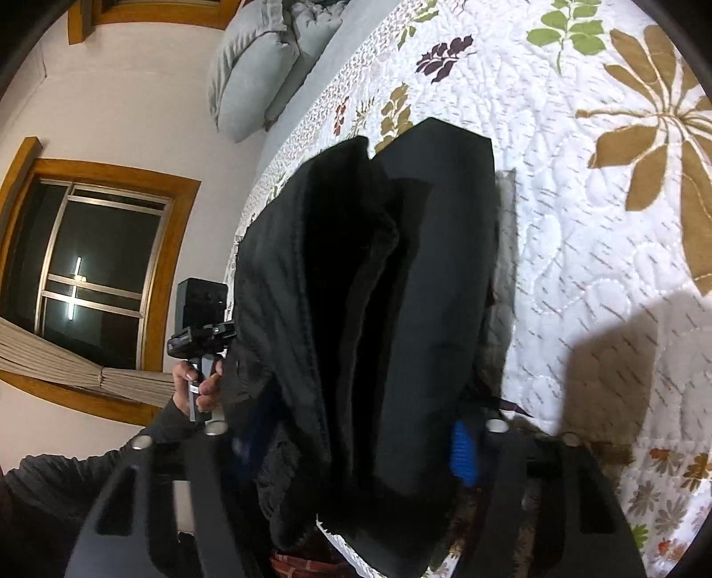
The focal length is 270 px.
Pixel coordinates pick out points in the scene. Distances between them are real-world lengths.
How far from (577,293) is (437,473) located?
0.083 m

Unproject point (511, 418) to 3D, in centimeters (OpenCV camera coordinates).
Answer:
(6.6, 4.8, 9.4)

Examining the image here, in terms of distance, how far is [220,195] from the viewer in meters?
1.653

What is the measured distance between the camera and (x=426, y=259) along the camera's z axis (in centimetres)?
9.2

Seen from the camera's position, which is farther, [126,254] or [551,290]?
[126,254]

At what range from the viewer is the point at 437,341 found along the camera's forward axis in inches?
3.52

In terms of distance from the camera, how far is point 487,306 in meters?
0.115

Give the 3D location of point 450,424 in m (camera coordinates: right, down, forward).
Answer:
(0.034, 0.042, 0.085)

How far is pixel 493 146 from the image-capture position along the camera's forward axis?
0.376 ft

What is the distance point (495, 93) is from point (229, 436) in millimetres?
211

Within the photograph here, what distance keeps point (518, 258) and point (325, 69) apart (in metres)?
0.846

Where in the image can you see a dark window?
(98,267)

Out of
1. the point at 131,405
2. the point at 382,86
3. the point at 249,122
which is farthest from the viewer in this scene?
the point at 131,405

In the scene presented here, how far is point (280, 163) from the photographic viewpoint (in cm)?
72.3

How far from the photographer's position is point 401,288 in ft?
0.308

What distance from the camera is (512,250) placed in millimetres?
105

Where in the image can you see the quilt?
(600,267)

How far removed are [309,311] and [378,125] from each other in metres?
0.223

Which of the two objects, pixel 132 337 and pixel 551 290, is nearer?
pixel 551 290
